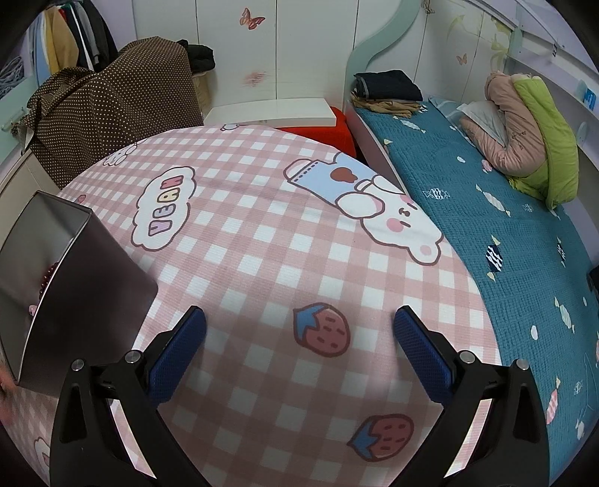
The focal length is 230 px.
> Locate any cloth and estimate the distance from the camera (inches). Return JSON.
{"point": [281, 244], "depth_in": 6}
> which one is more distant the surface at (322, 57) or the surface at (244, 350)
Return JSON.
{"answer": "surface at (322, 57)"}
